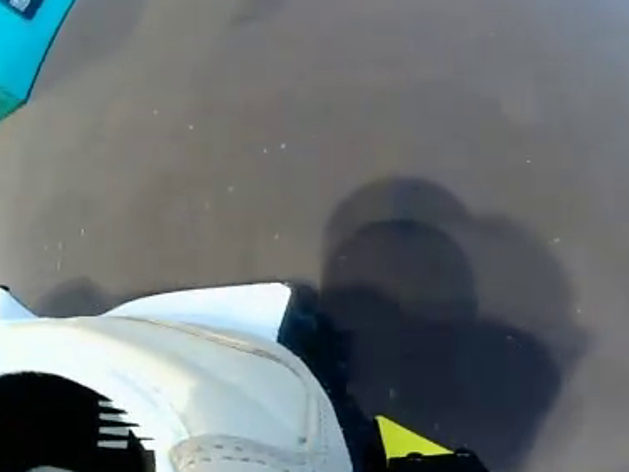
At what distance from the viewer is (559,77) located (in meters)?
0.15

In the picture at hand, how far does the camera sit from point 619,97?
0.14 m

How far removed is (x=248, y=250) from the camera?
0.17 m

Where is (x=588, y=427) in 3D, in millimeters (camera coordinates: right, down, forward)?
(140, 94, 120)

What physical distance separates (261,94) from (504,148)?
0.424ft

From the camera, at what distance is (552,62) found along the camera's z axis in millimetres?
155

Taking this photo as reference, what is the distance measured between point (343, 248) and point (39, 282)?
0.733 ft

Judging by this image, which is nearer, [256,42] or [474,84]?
[474,84]

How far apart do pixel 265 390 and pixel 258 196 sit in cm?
11.6

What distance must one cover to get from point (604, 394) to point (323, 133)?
0.653ft

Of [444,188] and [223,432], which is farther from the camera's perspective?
[444,188]

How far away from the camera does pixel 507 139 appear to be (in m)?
0.15

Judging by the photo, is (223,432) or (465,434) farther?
(465,434)

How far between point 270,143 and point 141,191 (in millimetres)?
82

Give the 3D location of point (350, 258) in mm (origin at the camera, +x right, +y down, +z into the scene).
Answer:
(16, 10, 160)

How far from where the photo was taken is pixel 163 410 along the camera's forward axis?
60 mm

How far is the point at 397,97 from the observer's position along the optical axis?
0.551 ft

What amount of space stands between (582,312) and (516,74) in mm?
131

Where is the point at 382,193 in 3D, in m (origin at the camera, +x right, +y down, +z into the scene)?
(0.031, -0.020, 0.161)

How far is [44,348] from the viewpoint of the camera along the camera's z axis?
7.0 cm

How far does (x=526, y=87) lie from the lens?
15.6cm

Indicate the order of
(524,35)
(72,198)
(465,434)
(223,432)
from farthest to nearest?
(72,198) → (524,35) → (465,434) → (223,432)

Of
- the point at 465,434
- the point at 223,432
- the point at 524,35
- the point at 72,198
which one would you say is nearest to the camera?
the point at 223,432
